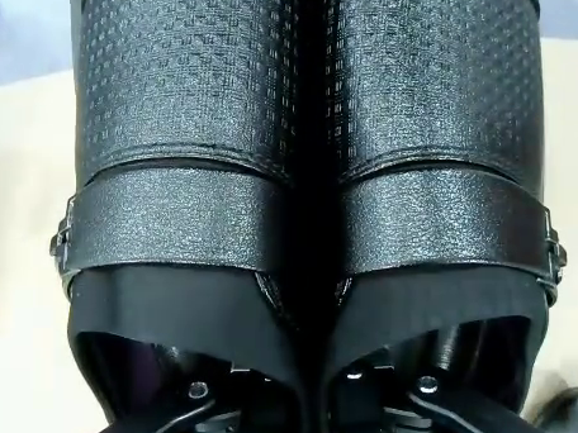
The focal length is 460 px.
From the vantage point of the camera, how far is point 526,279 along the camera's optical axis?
9.9 cm

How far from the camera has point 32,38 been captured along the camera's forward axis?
4.059 ft

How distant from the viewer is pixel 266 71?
0.111m

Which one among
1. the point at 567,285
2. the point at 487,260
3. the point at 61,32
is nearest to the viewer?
the point at 487,260

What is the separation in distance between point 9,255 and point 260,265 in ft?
0.945

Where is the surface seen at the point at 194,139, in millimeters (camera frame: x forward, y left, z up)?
(103, 22, 17)

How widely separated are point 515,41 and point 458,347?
8.5 centimetres

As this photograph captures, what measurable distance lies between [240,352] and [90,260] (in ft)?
0.133

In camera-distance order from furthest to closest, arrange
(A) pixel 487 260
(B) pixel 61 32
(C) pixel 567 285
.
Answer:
(B) pixel 61 32, (C) pixel 567 285, (A) pixel 487 260

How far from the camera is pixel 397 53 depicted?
0.106m

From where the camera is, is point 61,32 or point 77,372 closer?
point 77,372

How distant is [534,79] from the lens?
0.112 metres

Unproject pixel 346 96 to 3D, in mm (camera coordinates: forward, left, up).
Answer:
(112, -14, 30)

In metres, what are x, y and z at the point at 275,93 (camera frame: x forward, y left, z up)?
(0.112, 0.004, 0.031)

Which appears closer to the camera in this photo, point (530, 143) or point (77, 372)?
point (530, 143)

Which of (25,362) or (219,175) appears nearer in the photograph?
(219,175)

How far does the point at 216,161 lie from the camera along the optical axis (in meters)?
0.103

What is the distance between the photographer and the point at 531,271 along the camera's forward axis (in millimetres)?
99

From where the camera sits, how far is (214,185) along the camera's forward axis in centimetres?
10.1

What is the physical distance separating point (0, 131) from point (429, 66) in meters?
0.327

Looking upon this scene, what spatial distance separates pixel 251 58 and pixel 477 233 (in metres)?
0.068

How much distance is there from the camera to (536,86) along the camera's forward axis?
11.2cm

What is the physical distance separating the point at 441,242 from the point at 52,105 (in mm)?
303
